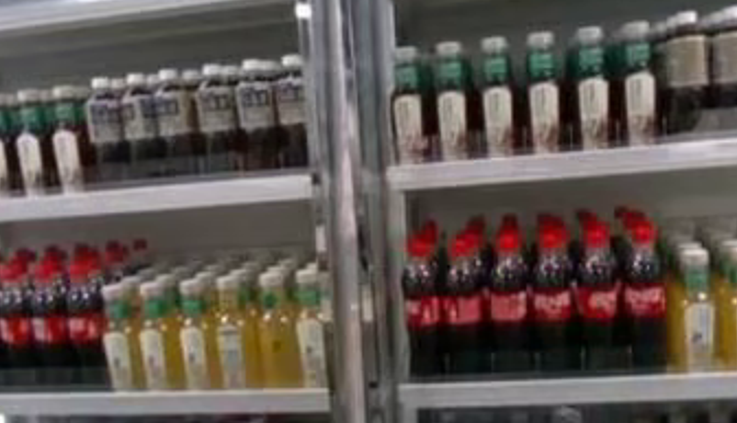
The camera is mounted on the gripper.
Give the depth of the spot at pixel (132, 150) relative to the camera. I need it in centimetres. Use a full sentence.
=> The spot at pixel (132, 150) is at a depth of 130.8 cm.
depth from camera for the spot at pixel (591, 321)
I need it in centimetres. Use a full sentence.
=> The spot at pixel (591, 321) has a depth from the camera of 112.3 cm.
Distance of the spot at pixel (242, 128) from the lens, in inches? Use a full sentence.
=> The camera is separated from the spot at pixel (242, 128) by 50.0 in.
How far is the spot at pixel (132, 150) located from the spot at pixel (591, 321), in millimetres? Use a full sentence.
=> The direct distance between the spot at pixel (132, 150) and the spot at pixel (591, 321) works out to 834 mm.
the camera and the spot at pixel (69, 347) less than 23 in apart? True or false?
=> False
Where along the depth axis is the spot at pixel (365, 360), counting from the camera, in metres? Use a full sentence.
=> The spot at pixel (365, 360) sits 1.102 m from the camera.
